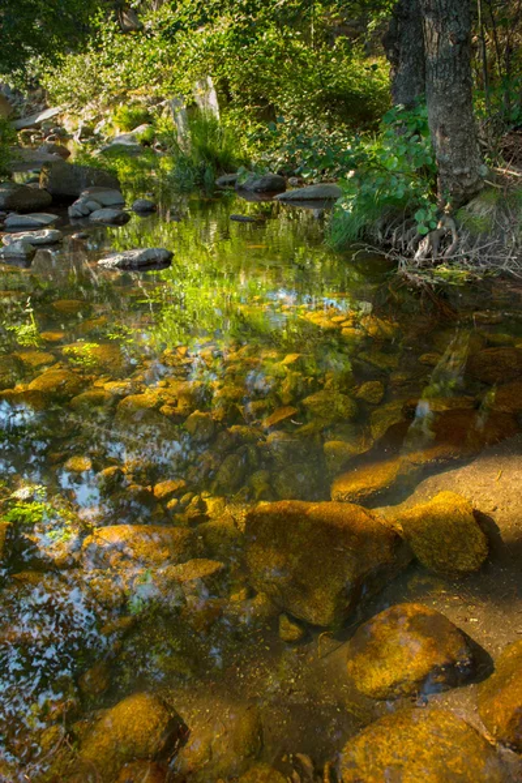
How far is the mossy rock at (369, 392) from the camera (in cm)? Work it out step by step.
Edges: (355, 392), (384, 392)
True span ≈ 16.3 cm
Span in the image = 384 − 355 = 29 px
Focal length ≈ 510 px
Distance from the camera = focal length × true span ÷ span in the image = 510 × 16.3 ÷ 29 = 286.7 cm
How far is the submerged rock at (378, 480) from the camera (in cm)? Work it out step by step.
Edges: (330, 498), (412, 463)
True span ≈ 37.1 cm
Span in the image = √((412 − 330)² + (498 − 463)²) = 89 px
Distance from the camera = focal length × true span ÷ span in the image = 510 × 37.1 ÷ 89 = 212.6 cm
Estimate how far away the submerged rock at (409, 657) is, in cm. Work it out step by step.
Edges: (346, 655), (473, 655)
True span ≈ 33.8 cm
Span in the image = 473 − 346 = 127 px
Distance from the camera = focal length × true span ÷ span in the image = 510 × 33.8 ÷ 127 = 135.7 cm
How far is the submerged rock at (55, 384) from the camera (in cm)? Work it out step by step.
Edges: (28, 385), (84, 384)
True span ≈ 33.1 cm
Span in the image = √((84 − 28)² + (385 − 384)²) = 56 px
Distance from the camera = focal length × true span ÷ span in the image = 510 × 33.1 ÷ 56 = 301.4 cm
